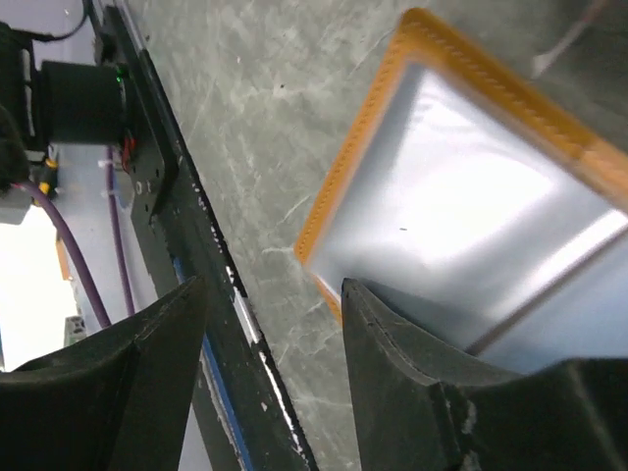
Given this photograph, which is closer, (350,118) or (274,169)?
(350,118)

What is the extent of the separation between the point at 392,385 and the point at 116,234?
40.6 cm

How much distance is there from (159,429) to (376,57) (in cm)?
12.7

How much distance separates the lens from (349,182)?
137 millimetres

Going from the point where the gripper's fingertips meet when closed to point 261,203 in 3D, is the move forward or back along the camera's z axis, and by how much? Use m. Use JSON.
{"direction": "forward", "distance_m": 0.062}

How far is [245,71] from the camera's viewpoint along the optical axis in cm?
21.0

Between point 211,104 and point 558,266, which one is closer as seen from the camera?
point 558,266

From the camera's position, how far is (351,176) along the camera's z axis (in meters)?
0.136

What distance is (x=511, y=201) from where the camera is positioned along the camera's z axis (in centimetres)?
10.2

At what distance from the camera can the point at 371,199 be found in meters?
0.133

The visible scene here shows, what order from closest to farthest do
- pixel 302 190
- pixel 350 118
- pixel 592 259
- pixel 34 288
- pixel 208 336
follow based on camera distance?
pixel 592 259, pixel 350 118, pixel 302 190, pixel 208 336, pixel 34 288

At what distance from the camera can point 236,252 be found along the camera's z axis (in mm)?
236

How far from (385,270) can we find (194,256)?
0.577ft

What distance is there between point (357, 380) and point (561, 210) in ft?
0.199

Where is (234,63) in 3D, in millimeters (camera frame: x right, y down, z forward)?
(-42, -90, 218)

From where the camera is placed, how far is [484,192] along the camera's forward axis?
0.349 feet

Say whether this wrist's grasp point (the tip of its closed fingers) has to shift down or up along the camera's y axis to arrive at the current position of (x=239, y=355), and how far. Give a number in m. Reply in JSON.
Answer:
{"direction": "down", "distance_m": 0.051}

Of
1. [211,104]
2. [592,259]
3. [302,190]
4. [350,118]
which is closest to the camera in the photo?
[592,259]

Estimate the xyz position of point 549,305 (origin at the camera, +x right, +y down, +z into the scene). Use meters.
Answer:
(0.052, 0.016, 0.097)

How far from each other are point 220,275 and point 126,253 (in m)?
0.206

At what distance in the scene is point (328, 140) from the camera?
16.7 centimetres

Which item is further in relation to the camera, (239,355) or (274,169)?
(239,355)

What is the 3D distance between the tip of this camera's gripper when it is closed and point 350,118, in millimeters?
67

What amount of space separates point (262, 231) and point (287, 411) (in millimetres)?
90

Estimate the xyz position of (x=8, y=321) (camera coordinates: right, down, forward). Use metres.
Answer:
(-1.715, 0.482, 2.271)

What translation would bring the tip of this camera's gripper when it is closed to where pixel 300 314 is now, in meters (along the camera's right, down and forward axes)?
(0.008, 0.018, 0.045)

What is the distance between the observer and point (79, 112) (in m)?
0.302
